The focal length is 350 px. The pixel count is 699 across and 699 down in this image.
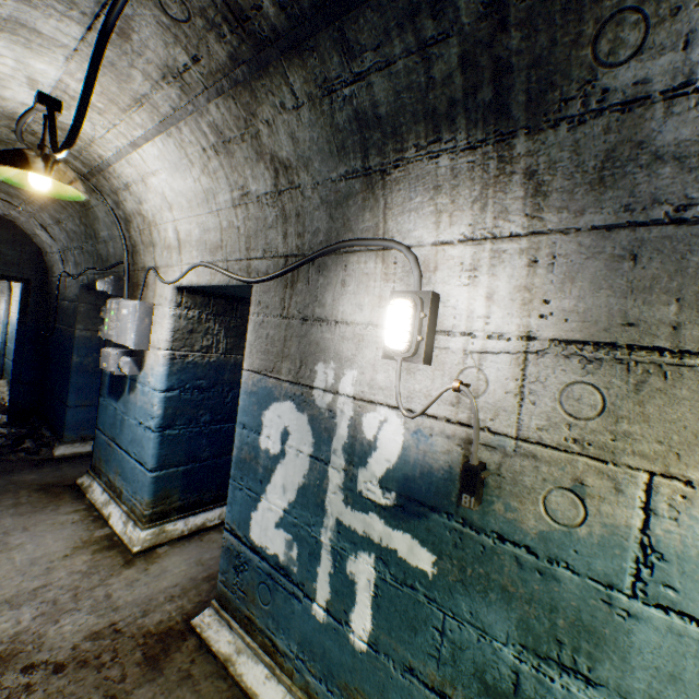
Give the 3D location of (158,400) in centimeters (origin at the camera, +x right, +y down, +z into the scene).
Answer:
(-153, 41, 281)

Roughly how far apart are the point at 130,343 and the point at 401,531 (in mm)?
2615

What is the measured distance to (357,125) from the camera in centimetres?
143

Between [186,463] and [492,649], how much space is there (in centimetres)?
268

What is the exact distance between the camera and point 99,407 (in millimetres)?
3658

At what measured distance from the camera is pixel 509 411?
3.83 feet

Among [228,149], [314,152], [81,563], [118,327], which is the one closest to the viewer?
[314,152]

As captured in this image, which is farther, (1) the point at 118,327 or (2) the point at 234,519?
(1) the point at 118,327

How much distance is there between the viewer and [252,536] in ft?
6.43

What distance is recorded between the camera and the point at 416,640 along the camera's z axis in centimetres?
132

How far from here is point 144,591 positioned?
2.37 metres

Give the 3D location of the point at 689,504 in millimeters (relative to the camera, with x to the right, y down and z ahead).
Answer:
(864, 392, 887)

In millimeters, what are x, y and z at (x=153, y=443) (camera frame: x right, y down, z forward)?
(-1581, 762, 2818)

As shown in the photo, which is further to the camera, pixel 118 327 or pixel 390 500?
pixel 118 327

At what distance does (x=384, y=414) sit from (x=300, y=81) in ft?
4.67

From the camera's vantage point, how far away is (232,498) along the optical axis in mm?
2105

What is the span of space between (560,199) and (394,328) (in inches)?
25.6

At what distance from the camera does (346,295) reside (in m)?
1.64

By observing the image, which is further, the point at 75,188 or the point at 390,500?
the point at 75,188

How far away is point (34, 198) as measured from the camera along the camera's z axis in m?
3.89

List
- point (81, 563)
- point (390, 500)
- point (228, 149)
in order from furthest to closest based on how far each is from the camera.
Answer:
point (81, 563)
point (228, 149)
point (390, 500)

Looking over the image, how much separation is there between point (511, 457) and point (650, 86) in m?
1.09

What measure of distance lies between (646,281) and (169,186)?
2.71 metres
